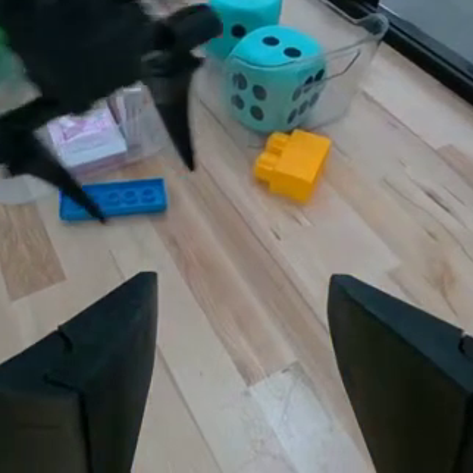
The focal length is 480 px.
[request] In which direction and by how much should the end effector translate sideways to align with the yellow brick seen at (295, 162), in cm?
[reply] Right 8.1 cm.
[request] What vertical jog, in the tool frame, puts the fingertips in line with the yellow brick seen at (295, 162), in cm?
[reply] Down 5.9 cm.
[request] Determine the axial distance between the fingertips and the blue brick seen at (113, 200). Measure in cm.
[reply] About 31.9 cm.
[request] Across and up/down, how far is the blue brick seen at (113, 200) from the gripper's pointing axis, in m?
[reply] Left 0.089 m, then down 0.088 m.
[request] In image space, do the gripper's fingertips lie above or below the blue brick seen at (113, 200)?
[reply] Below.
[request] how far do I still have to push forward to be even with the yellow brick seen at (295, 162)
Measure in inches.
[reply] About 13.6 in.
